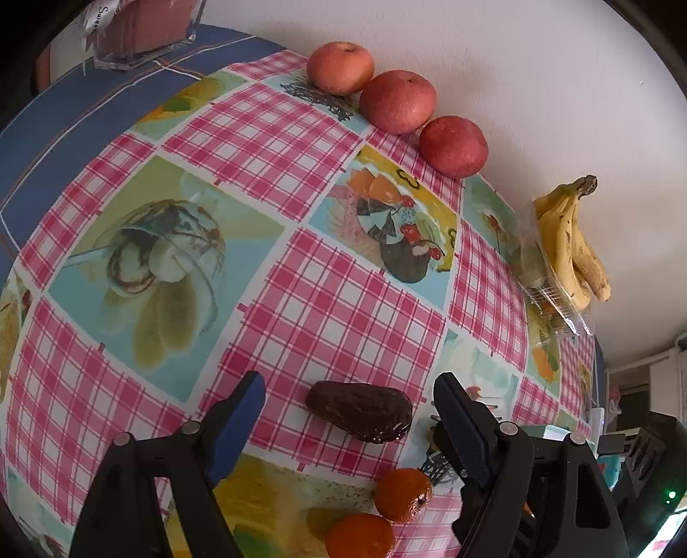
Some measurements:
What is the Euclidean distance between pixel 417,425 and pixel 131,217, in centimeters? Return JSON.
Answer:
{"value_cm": 22.5}
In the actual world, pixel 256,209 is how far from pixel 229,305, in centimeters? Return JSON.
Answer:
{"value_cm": 6.2}
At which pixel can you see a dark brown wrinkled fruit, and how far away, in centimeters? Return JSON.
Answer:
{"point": [361, 410], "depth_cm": 12.1}
